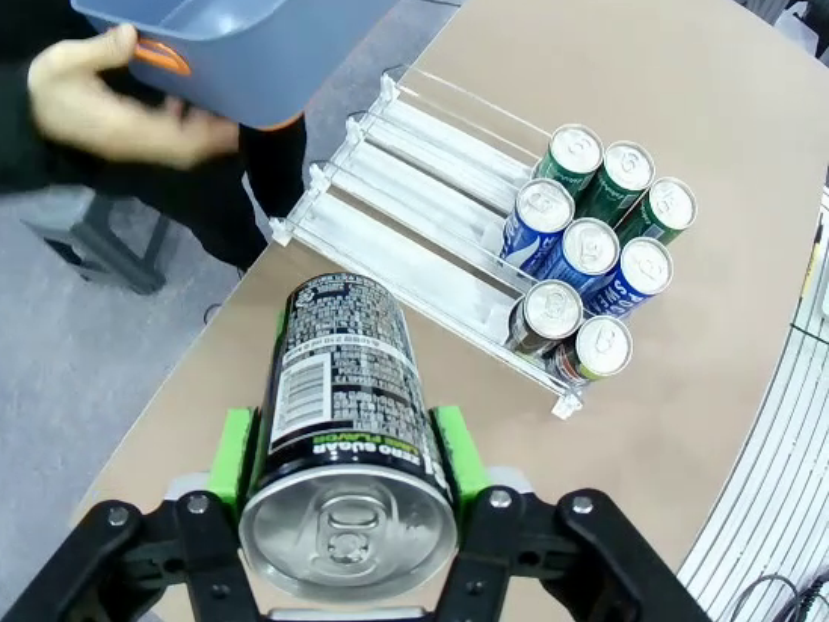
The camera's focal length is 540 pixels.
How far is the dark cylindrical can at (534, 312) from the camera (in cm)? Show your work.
True size ≈ 4.9 cm
Endpoints: (520, 298), (561, 339)
Size in pixels = √((561 − 520)² + (339 − 298)²) = 58 px
Depth = focal length × true size ÷ size in pixels = 540 × 4.9 ÷ 58 = 45.6 cm
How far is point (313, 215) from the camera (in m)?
0.62
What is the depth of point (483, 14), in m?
0.70
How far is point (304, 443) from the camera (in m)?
0.12
